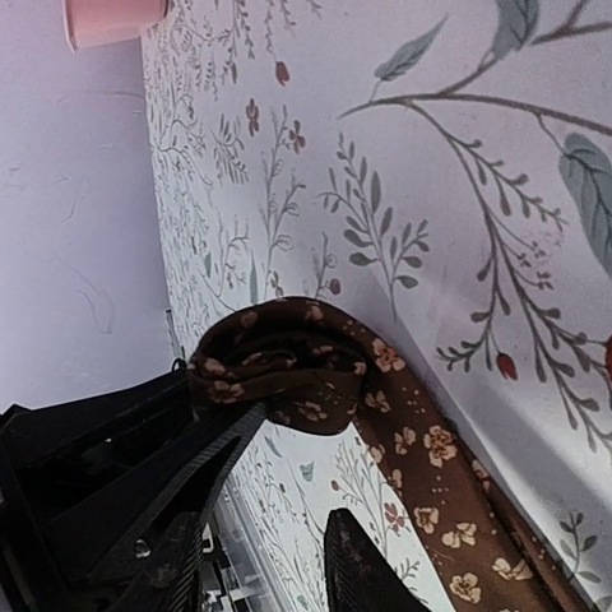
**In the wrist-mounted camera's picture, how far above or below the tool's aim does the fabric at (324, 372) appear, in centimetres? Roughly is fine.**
In the wrist view, the vertical jog that puts the tool tip in line with the fabric at (324, 372) is 2 cm up.

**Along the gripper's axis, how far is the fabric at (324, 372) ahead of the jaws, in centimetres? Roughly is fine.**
Along the gripper's pointing direction, the fabric at (324, 372) lies ahead of the fingertips by 4 cm.

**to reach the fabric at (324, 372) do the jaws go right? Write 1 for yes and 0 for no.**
1

